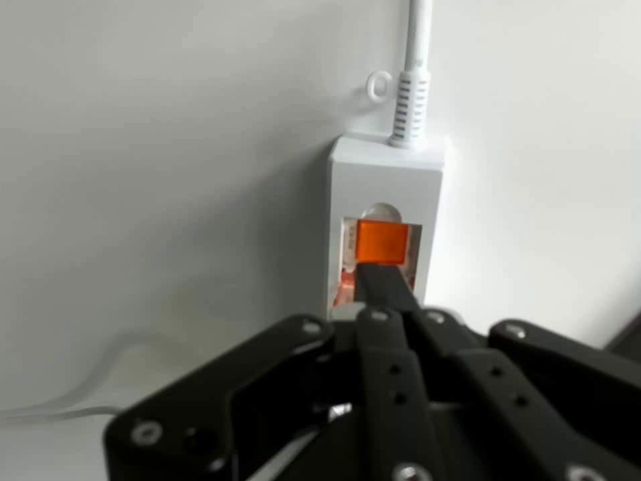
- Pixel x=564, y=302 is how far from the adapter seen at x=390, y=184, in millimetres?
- About 122 millimetres, straight-line.
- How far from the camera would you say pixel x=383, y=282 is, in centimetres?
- 15.2 centimetres, roughly.
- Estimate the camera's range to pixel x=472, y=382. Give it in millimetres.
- Estimated at 96 millimetres.
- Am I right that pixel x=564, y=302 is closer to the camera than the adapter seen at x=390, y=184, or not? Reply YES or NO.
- NO
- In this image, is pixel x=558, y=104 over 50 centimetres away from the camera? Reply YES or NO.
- NO
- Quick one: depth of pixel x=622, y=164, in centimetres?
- 22.5 centimetres or so.
